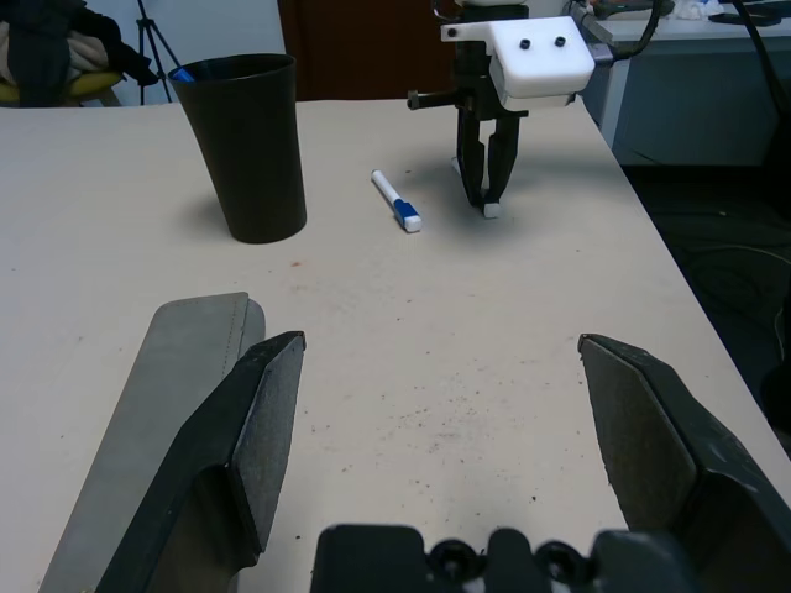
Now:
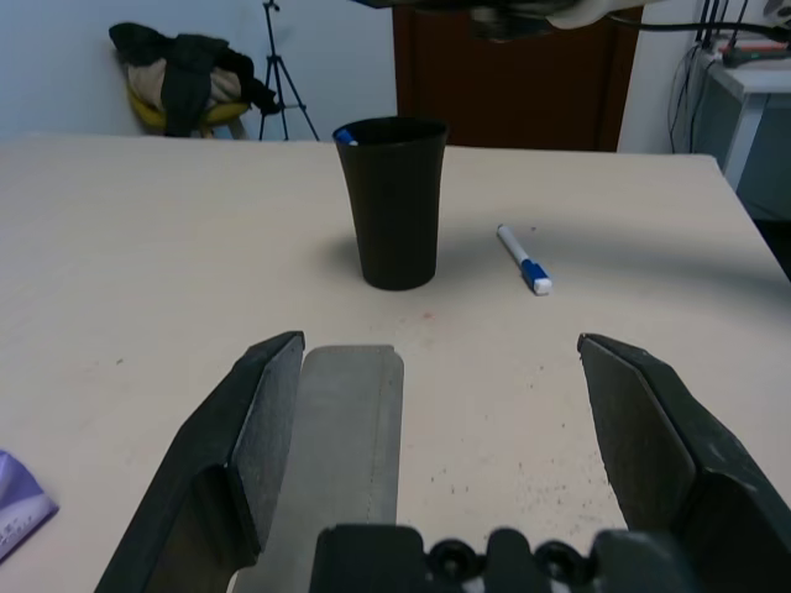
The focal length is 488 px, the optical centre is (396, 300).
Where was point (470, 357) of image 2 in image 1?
[338, 299]
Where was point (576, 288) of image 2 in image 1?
[447, 223]
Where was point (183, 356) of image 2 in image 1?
[20, 335]
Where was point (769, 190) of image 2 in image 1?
[646, 137]
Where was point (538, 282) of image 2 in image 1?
[408, 219]
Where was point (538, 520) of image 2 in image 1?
[399, 445]
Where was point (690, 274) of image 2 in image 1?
[555, 201]
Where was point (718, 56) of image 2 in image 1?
[590, 8]
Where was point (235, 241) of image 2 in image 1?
[89, 210]
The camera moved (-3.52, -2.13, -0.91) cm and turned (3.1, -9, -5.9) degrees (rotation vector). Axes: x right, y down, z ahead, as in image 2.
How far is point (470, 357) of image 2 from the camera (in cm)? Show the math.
Same point in image 1: (338, 299)
Lens distortion: small
With the camera's turn undone = (338, 299) rotated by (-3.1, 9, 5.9) degrees = (414, 323)
Shift in x = 414 − 470 = -56 px
Pixels from centre = 414 − 396 = 18 px
Depth = (focal length × move right − pixels from centre × move ahead) / shift = (488 × (-3.52) − 18 × (-0.91)) / (-56) = (-1717.76 − (-16.38)) / (-56) = -1701.38 / (-56) = 30.4 cm
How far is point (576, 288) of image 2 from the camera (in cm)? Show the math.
Same point in image 1: (447, 223)
Lens distortion: small
With the camera's turn undone = (447, 223) rotated by (-3.1, 9, 5.9) degrees = (532, 258)
Shift in x = 532 − 576 = -44 px
Pixels from centre = 532 − 396 = 136 px
Depth = (focal length × move right − pixels from centre × move ahead) / shift = (488 × (-3.52) − 136 × (-0.91)) / (-44) = (-1717.76 − (-123.76)) / (-44) = -1594 / (-44) = 36.2 cm
